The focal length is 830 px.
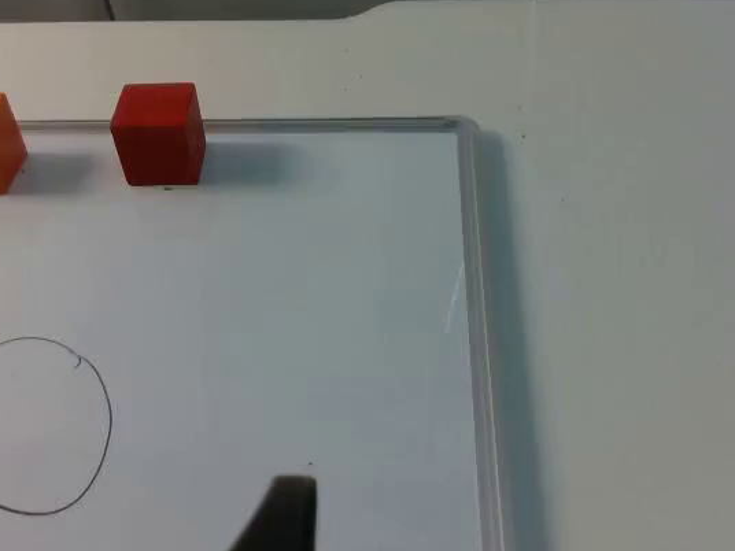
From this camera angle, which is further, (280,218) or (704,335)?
(280,218)

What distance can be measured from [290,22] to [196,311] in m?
0.340

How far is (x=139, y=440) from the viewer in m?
0.432

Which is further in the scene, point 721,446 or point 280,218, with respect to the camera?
point 280,218

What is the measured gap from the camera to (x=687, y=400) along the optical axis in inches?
17.49

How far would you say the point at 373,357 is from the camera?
0.466 metres

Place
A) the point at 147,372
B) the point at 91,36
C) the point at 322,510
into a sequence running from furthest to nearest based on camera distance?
1. the point at 91,36
2. the point at 147,372
3. the point at 322,510

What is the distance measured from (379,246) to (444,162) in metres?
0.093

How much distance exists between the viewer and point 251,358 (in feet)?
1.532

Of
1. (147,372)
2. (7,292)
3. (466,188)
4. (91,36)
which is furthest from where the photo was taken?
(91,36)

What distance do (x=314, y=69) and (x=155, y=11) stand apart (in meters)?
0.217

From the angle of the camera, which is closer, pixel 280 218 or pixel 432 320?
pixel 432 320

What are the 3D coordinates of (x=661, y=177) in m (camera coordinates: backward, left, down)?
(-0.570, -0.196, -0.065)

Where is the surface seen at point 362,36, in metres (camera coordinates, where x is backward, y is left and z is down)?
(-0.711, 0.004, -0.200)

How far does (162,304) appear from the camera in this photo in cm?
49.7

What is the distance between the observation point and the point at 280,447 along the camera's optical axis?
16.83 inches

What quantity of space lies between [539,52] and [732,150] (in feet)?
0.571

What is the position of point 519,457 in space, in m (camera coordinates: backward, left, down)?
(-0.423, -0.077, 0.092)

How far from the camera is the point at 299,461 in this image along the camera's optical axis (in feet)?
1.383

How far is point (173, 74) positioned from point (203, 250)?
0.219m

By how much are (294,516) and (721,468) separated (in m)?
0.371

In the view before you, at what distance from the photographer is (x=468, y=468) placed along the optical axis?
0.417 m

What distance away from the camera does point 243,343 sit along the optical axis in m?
0.475
